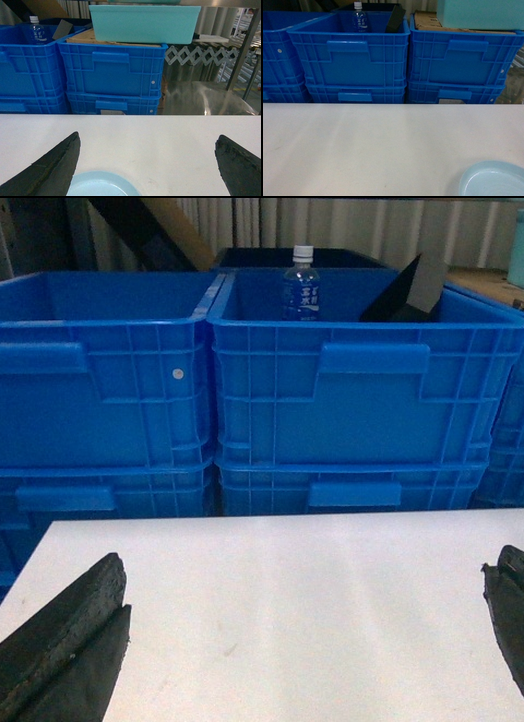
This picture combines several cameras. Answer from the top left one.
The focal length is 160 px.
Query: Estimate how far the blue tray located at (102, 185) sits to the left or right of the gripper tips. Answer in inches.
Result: 2.8 in left
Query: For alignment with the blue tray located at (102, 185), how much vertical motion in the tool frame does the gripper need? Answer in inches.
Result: 8.9 in down
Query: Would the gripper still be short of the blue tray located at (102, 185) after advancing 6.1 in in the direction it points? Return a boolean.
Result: false
